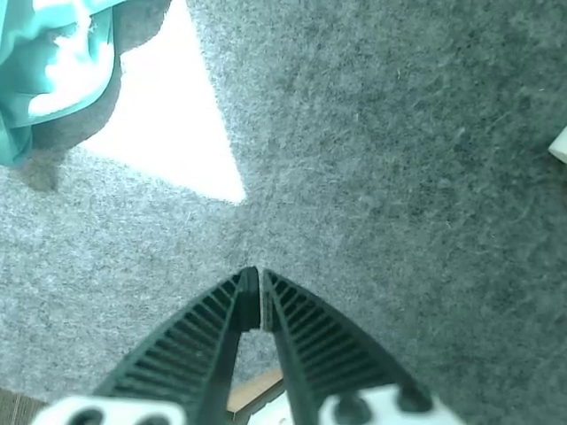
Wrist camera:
- Which is further off, point (75, 355) or point (177, 378)?
= point (75, 355)
- Which is further off, point (135, 319) or point (306, 57)?
= point (135, 319)
- Would you say point (243, 214) sits under 29 cm away from the camera? Return a boolean.
= True
- Distance from point (361, 180) to point (177, 378)? Report lengths in cm. Just the number.
= 16
- what is distance of point (361, 180) to the camera
Report lengths in cm. Just the number.
= 22
- Estimate depth: point (278, 247). Report lengths in cm. Just the number.
= 23
